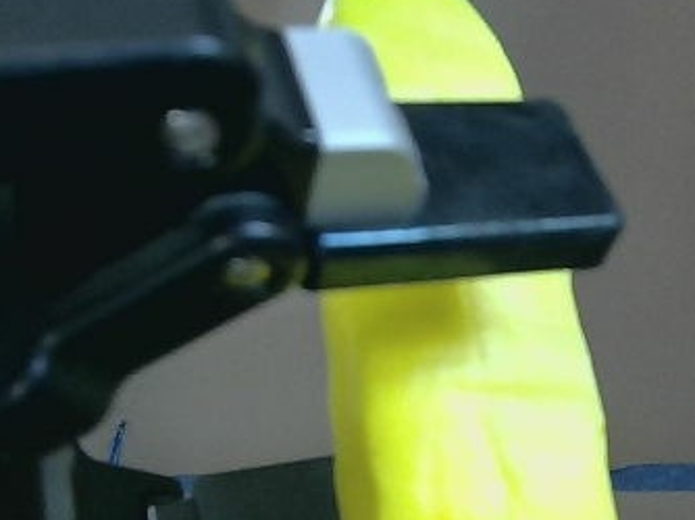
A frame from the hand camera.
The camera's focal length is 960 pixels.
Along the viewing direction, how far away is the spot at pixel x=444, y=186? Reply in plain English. Its depth is about 10.1 cm.
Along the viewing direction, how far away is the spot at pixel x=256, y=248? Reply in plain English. Its depth is about 9.1 cm.
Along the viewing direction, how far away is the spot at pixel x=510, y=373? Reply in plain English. Its depth is about 11.3 cm.
